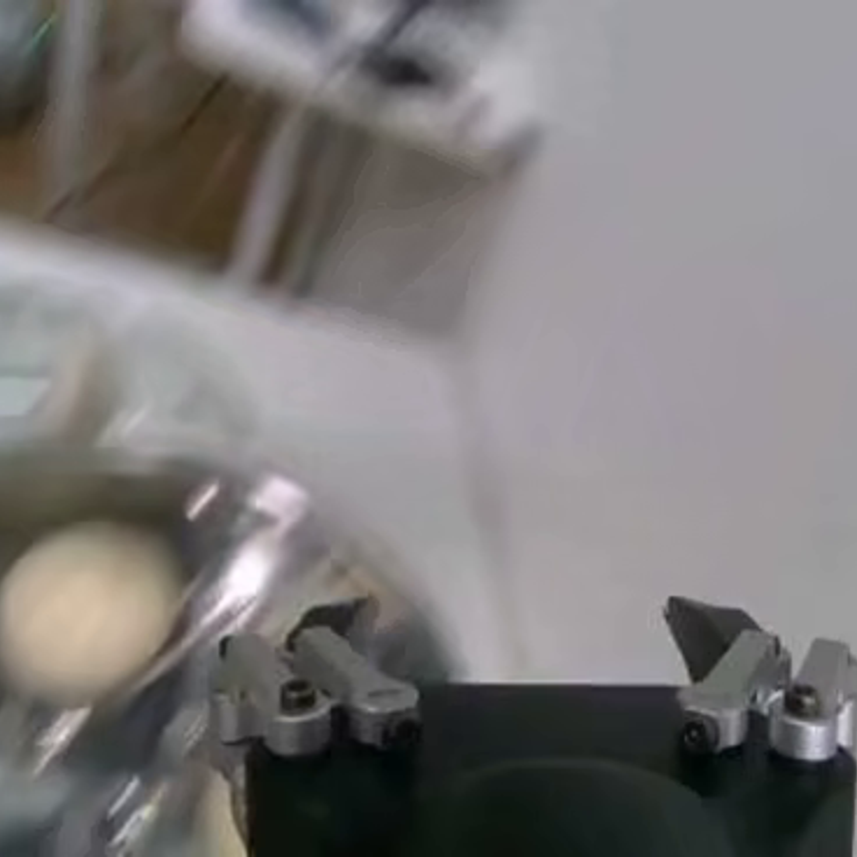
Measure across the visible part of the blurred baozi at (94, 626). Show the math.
Physical size: about 7.6 cm
Edge pixels: (33, 545), (130, 674)
Size in pixels = sqrt((130 - 33)^2 + (674 - 545)^2) = 161 px
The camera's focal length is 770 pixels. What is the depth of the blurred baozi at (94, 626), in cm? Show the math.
Depth = focal length * physical size / size in pixels = 770 * 7.6 / 161 = 36.3 cm
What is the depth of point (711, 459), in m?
0.49
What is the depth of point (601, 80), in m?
0.74
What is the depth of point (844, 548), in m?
0.38
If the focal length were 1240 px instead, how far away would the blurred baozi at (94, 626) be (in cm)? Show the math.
Depth = focal length * physical size / size in pixels = 1240 * 7.6 / 161 = 58.5 cm
